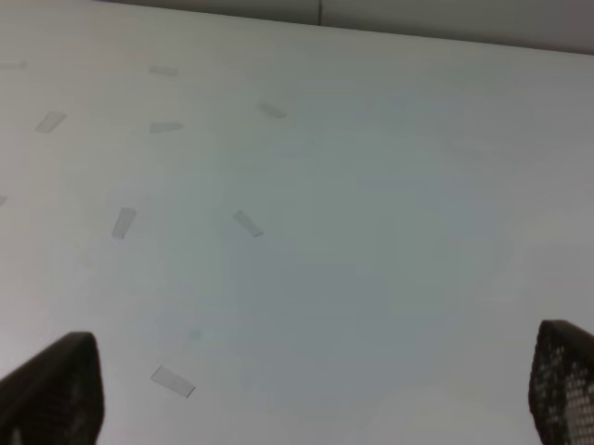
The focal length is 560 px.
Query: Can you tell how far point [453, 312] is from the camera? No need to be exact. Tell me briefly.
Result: Maybe 41 cm.
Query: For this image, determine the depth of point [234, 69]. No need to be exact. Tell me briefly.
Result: The depth is 60 cm.
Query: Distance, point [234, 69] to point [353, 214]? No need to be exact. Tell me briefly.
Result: The distance is about 23 cm.
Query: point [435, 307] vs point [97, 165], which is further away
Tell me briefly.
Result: Point [97, 165], I'd say.
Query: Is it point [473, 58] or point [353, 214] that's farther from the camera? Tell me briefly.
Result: Point [473, 58] is further away.
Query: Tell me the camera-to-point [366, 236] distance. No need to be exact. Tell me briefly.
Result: It's about 46 cm away.
